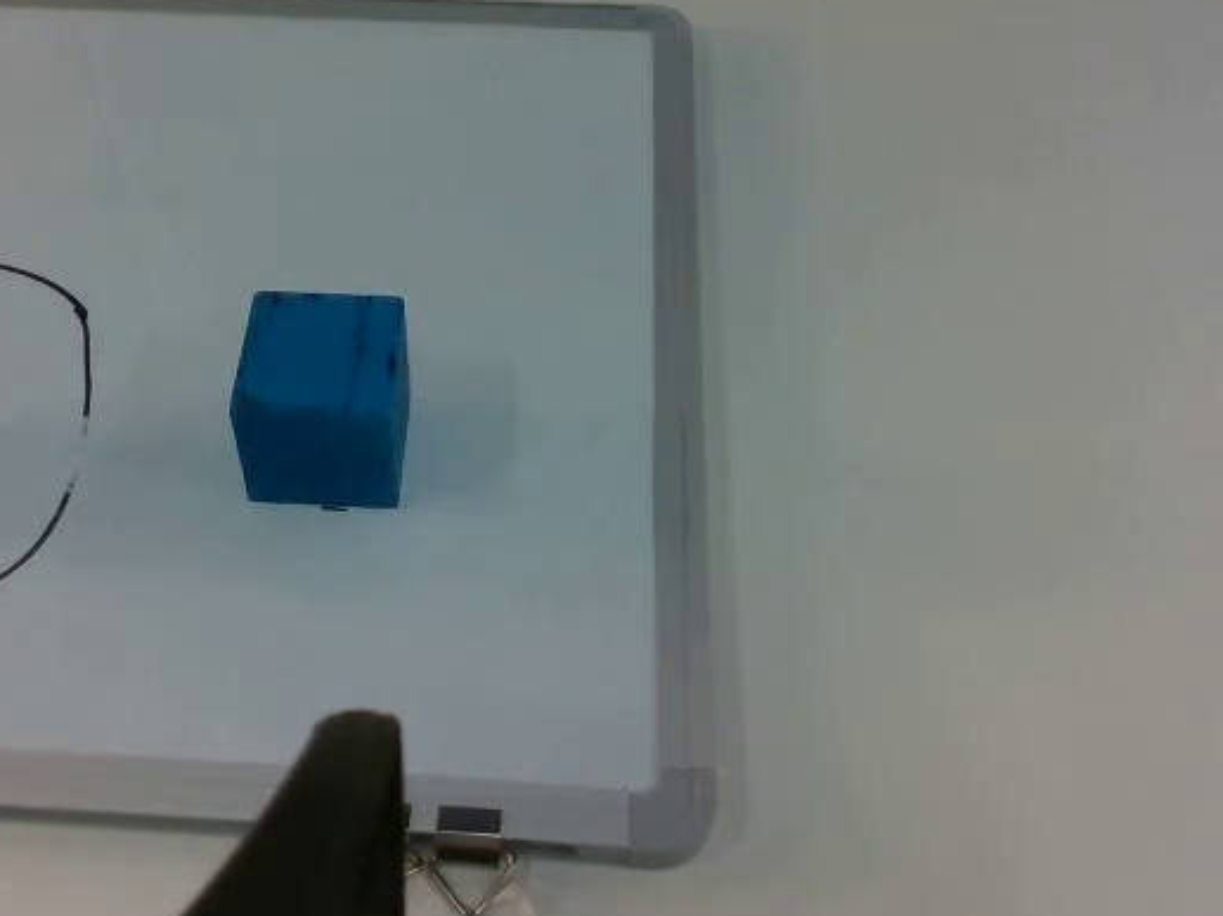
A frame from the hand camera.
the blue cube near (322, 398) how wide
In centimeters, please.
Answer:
I'd say 5.5 cm.
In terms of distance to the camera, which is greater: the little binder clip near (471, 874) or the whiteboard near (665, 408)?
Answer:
The more distant is the whiteboard.
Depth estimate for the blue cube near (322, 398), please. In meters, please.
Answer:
That's 0.436 m.
